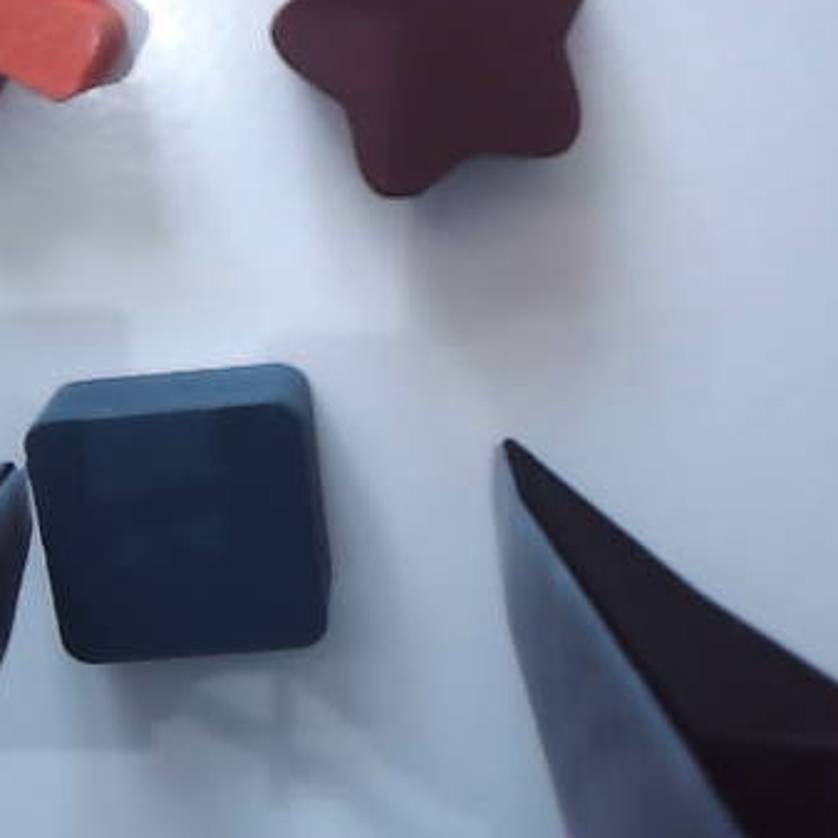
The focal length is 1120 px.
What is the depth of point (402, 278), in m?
0.141
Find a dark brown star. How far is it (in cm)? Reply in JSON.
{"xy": [440, 33], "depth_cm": 11.9}
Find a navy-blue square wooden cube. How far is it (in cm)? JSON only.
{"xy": [174, 479], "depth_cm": 13.4}
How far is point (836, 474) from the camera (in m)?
0.145
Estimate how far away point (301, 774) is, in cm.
16.4
